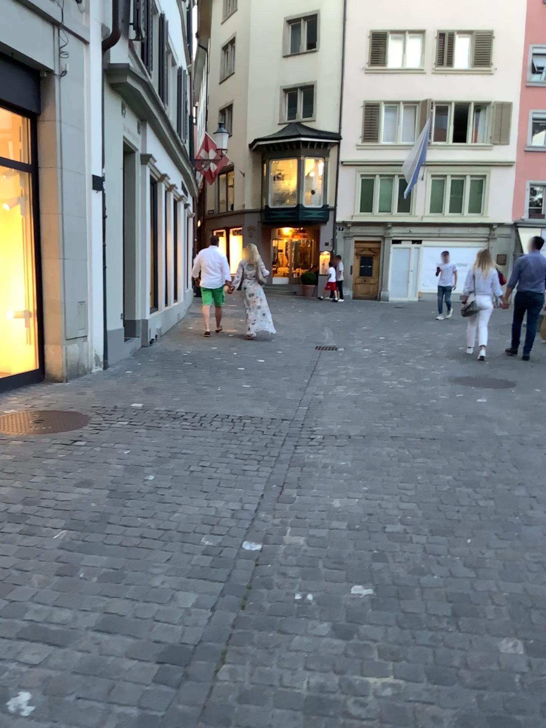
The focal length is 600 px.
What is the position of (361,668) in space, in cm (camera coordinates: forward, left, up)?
(200, -30, -104)

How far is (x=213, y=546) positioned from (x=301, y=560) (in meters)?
0.43

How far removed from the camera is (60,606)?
7.64ft

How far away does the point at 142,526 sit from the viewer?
120 inches

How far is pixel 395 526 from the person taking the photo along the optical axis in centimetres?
310

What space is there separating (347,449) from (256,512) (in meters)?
1.24

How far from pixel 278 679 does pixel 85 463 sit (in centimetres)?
235

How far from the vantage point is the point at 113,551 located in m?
2.76

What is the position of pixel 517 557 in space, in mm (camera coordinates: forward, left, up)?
(2748, -1123, -920)

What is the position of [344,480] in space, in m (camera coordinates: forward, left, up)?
(3.75, -0.45, -0.78)

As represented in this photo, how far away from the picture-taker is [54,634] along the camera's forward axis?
2.16 metres

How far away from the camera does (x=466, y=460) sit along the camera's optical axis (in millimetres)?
4117

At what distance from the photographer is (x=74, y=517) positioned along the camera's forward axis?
310 cm

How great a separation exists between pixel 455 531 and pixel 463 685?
1.15m

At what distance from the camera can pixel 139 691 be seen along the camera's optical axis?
1893mm

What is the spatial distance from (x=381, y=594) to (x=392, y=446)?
2.04 metres

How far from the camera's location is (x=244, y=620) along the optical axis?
2.29 m
